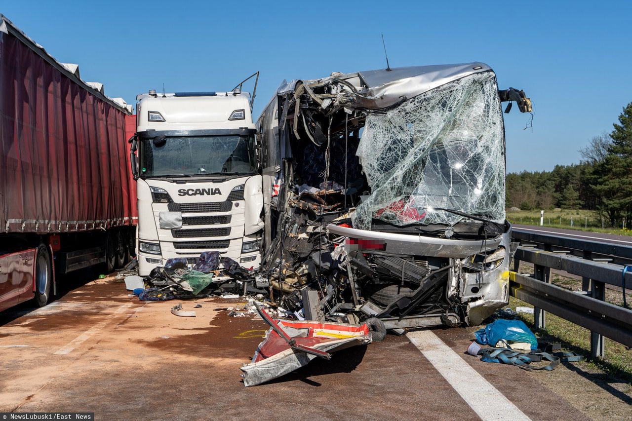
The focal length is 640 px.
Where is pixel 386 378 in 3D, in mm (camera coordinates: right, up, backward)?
(630, -1504, -5750)

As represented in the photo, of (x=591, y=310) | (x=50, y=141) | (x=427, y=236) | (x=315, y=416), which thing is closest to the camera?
(x=315, y=416)

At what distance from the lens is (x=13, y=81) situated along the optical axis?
9.18 m

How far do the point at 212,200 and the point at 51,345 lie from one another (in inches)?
200

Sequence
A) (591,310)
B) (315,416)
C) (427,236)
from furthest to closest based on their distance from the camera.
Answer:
(427,236) → (591,310) → (315,416)

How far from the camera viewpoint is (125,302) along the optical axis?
10.8 meters

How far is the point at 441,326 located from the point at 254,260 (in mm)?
4972

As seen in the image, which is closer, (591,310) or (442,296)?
(591,310)

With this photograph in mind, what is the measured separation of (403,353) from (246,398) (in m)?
2.18

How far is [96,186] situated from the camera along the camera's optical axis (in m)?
13.6

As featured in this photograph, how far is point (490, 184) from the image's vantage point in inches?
309

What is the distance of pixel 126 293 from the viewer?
474 inches

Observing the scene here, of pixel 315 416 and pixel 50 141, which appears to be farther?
pixel 50 141

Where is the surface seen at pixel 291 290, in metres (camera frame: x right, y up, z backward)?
(-0.37, -1.21, -9.65)

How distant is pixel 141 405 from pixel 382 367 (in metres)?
2.34

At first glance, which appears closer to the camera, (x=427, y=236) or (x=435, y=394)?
(x=435, y=394)

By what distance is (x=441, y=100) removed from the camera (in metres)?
7.87

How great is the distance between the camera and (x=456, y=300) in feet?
24.7

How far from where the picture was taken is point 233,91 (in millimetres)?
13305

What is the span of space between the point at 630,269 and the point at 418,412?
7.79 feet

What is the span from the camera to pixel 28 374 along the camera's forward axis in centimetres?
577

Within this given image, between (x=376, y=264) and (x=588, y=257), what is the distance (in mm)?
2681

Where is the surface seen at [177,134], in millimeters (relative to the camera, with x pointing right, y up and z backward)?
(-2606, 1421, -12078)
